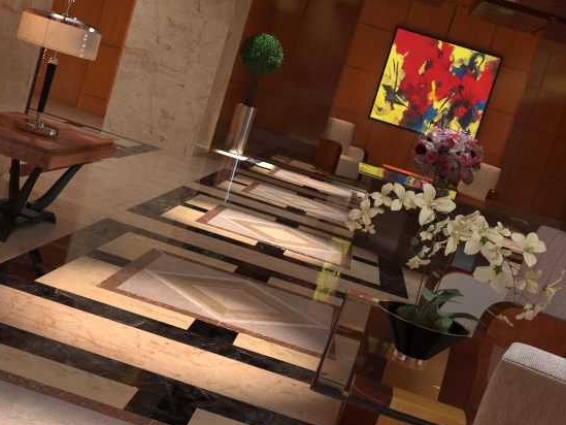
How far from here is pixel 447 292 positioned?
3317 mm

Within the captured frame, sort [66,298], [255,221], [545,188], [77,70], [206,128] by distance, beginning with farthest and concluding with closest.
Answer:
[545,188]
[77,70]
[206,128]
[255,221]
[66,298]

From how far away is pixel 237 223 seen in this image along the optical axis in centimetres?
808

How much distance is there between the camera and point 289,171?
47.2 ft

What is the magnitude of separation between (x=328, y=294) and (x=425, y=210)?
3282 mm

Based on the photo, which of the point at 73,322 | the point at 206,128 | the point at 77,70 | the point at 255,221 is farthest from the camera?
the point at 77,70

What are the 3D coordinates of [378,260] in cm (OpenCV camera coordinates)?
(88, 44, 840)

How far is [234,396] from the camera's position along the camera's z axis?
378cm

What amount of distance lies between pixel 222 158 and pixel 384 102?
14.8 feet

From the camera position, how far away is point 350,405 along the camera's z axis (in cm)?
309

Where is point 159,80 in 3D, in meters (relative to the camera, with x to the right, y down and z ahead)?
(-1.67, -1.77, 12.33)

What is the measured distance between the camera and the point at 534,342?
4.44 metres

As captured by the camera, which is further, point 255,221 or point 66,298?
point 255,221

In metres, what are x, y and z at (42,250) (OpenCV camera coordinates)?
(-1.36, 0.21, 5.16)

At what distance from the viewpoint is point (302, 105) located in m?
19.1

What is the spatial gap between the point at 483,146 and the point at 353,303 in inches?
526

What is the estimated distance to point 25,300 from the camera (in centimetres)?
418

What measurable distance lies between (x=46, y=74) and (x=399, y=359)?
2977 millimetres

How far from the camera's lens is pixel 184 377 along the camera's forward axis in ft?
12.5

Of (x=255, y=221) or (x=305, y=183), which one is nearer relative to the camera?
(x=255, y=221)

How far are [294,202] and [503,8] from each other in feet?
17.0

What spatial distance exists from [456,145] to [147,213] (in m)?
3.10

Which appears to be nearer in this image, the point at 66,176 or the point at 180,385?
the point at 180,385
